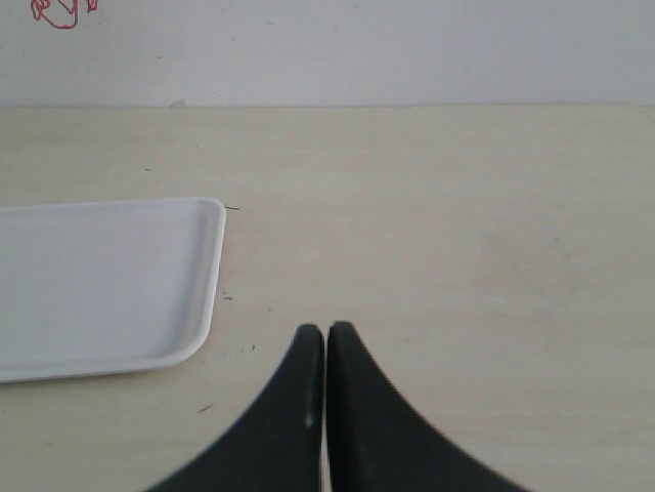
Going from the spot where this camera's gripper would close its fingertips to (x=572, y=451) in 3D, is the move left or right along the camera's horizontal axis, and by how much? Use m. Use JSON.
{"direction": "right", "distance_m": 0.135}

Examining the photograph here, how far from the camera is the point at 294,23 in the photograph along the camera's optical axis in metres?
0.60

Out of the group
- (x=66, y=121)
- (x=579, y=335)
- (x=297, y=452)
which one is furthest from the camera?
(x=66, y=121)

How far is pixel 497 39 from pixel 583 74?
0.12 m

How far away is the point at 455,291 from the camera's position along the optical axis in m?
0.38

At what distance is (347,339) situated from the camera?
10.7cm

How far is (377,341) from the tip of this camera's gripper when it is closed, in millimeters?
231

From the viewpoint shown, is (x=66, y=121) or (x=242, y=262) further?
(x=66, y=121)

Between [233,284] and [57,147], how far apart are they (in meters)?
0.33

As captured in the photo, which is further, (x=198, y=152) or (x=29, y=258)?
(x=198, y=152)

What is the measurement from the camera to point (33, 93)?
66.9cm

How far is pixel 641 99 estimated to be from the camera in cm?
63.8

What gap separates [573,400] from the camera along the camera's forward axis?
0.30 m

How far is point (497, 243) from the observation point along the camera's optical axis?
42.5 centimetres

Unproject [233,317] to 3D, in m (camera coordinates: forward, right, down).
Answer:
(0.364, -0.067, 0.066)

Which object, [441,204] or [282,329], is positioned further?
[441,204]

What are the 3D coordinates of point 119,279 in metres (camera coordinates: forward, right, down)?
(0.399, -0.163, 0.042)

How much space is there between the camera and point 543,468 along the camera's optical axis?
271mm

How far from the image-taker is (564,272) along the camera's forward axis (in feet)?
1.30

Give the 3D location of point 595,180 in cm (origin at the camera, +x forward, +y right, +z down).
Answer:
(50.3, 26.6, -4.4)

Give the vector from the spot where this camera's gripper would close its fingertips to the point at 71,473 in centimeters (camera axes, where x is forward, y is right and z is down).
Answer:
(15.5, -13.7, 10.2)

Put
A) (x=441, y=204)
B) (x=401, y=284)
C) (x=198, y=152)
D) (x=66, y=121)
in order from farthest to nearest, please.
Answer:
(x=66, y=121)
(x=198, y=152)
(x=441, y=204)
(x=401, y=284)

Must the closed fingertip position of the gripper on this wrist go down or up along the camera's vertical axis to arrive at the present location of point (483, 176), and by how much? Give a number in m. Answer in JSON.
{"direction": "up", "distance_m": 0.081}

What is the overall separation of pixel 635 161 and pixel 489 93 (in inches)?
7.41

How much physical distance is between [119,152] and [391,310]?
0.37 meters

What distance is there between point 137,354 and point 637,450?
0.30 m

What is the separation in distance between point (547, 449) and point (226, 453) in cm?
26.9
